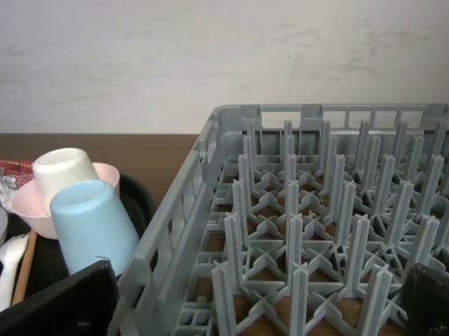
1. How far do the fingertips need to slide left or right to match up with the pink bowl located at x=28, y=203? Reply in plain English.
My estimate is 28.1 cm to the left.
2. The white cup located at x=63, y=167 right of the gripper?
Nope.
3. remaining fingertip advance to the white cup located at x=63, y=167? Reply in plain English.
That'd be 24.1 cm.
